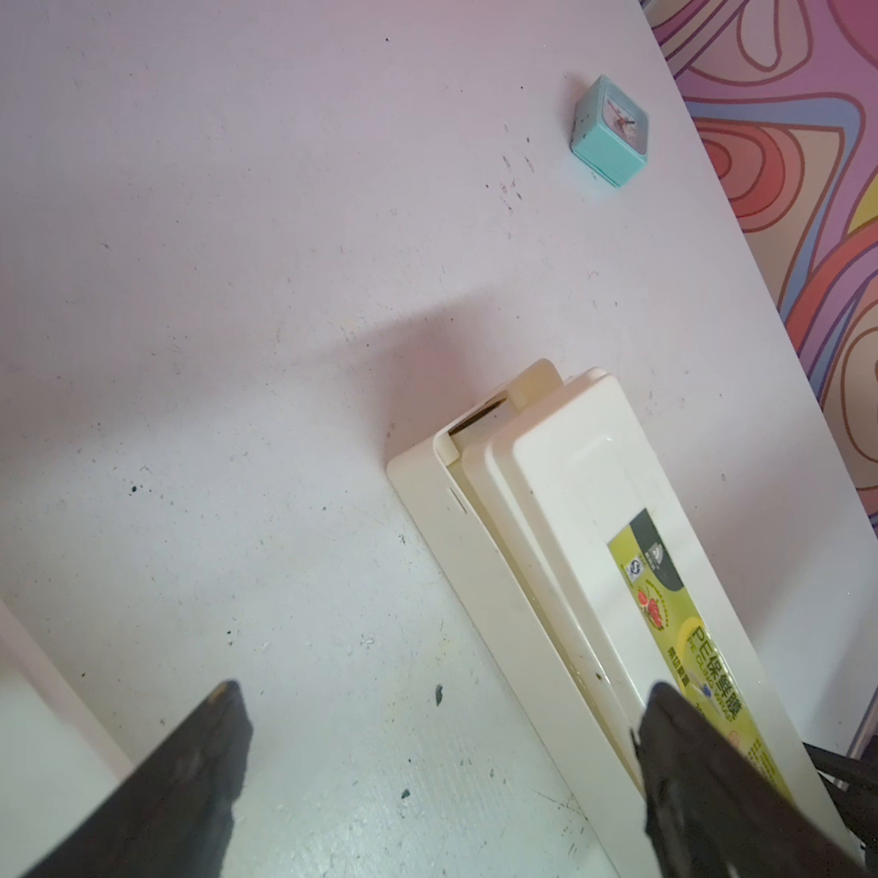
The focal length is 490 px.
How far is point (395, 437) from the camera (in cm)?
27.9
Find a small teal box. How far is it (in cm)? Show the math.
Position in the image: (612, 123)
Endpoints: (577, 104), (645, 163)
Span in pixels = √((645 − 577)² + (163 − 104)²) = 90 px
Actual span ≈ 7.6 cm
Depth = focal length × actual span / span in pixels = 490 × 7.6 / 90 = 41.4 cm
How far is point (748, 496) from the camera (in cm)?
43.1
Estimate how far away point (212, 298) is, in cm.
24.7
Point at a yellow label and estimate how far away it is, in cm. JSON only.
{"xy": [705, 681], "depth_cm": 22.9}
